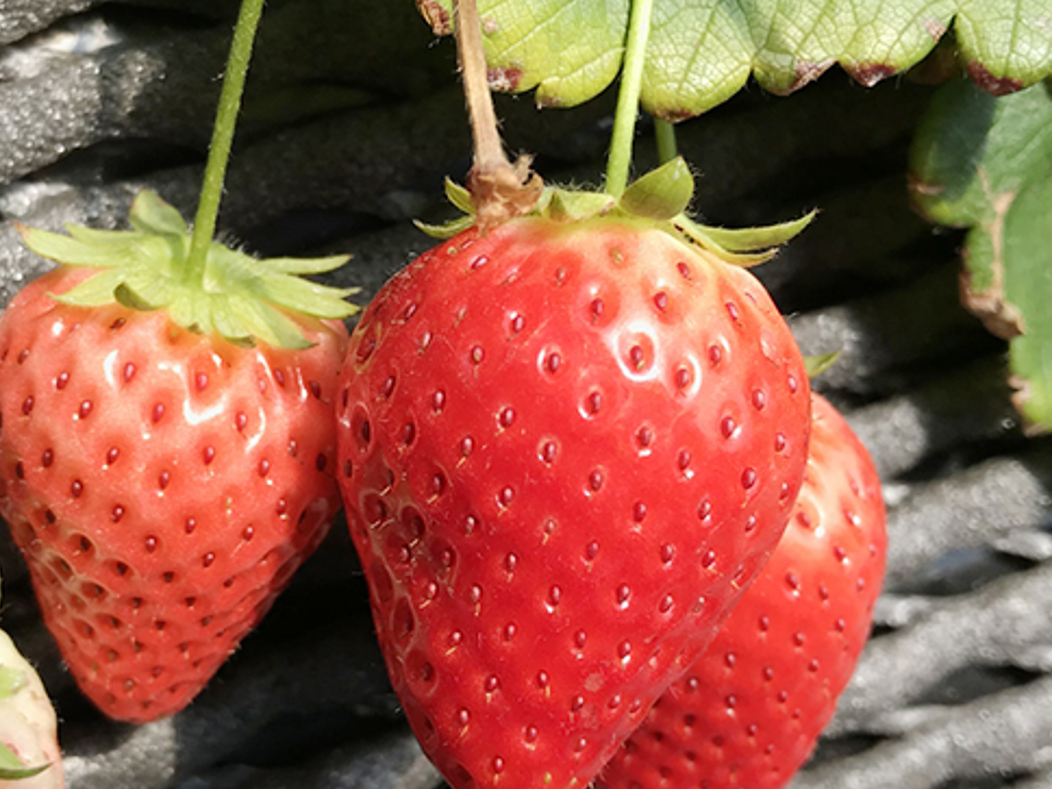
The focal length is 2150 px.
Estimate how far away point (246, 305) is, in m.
0.161
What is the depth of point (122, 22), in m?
0.174
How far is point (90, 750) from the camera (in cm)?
18.1
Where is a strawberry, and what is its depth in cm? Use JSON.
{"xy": [561, 477], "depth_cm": 14.6}
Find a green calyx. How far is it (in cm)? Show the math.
Position in the image: (648, 209)
Edges: (448, 196), (805, 227)
Size in pixels = √((805 − 448)² + (227 − 196)²) = 358 px
Real size ≈ 2.5 cm
Depth = focal length × real size / size in pixels = 2150 × 2.5 / 358 = 15.0 cm
